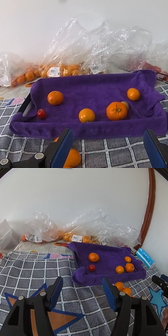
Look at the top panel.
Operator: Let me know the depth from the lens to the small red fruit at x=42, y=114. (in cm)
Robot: roughly 28.1 cm
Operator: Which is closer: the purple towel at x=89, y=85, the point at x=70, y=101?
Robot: the point at x=70, y=101
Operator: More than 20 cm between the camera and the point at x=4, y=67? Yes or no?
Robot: yes
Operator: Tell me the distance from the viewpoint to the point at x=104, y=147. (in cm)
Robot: roughly 20.9 cm
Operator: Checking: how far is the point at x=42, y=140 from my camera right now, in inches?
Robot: roughly 9.2 in
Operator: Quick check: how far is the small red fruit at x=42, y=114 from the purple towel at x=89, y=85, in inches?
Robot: roughly 6.8 in
